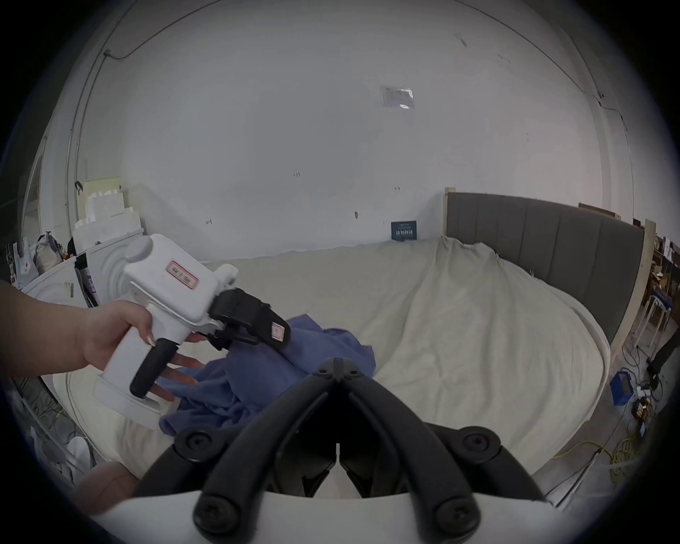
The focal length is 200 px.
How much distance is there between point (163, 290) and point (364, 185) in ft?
3.896

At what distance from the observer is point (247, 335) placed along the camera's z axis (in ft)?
0.696

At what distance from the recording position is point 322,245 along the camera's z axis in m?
1.259

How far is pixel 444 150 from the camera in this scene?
1.080 m

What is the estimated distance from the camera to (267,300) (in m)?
0.599

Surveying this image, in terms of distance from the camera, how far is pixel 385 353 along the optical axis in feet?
1.214

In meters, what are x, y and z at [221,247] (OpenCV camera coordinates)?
(-0.808, -0.170, 1.212)

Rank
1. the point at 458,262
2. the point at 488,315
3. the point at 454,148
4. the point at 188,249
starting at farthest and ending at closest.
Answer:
the point at 188,249 > the point at 454,148 > the point at 458,262 > the point at 488,315

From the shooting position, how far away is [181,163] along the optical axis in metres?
0.976

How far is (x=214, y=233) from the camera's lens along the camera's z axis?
3.854ft

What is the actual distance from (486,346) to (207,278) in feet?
1.644

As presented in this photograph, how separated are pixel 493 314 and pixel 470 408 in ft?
0.932

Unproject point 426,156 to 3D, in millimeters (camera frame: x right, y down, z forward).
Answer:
(566, -755, 1096)

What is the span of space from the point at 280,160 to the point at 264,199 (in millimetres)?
258

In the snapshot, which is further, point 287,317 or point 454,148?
point 454,148

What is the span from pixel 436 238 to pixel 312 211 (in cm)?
78.2

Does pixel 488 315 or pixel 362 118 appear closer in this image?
pixel 488 315

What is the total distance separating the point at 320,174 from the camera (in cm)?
111.0

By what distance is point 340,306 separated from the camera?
54.0cm

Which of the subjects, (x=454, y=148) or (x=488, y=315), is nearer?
(x=488, y=315)

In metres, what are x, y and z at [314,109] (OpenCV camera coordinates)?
(-0.155, -0.988, 0.956)

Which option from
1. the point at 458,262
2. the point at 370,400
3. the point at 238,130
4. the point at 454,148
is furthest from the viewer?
the point at 454,148

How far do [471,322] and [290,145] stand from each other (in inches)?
48.89
